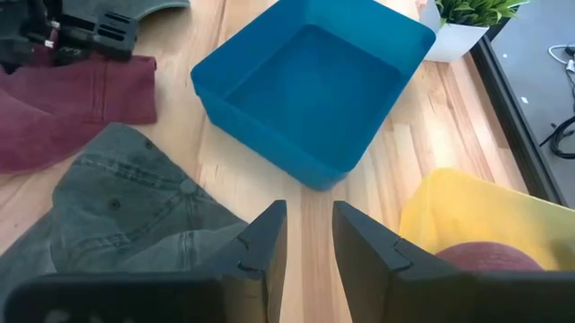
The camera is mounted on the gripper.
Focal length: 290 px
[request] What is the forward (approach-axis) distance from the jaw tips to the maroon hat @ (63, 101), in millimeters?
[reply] approx. 188 mm
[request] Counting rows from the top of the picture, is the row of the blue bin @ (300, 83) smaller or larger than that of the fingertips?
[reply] smaller
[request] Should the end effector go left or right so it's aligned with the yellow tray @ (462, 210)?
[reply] right
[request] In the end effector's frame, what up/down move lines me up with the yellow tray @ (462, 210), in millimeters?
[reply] down: 92 mm
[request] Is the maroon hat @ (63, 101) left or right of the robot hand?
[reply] left
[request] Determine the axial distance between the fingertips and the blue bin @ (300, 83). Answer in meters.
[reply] approx. 0.300 m
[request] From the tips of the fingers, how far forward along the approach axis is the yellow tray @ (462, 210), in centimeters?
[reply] approx. 16.3 cm
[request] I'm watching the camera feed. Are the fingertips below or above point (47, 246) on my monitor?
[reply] above
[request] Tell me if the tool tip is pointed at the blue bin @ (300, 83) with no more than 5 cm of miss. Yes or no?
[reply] yes
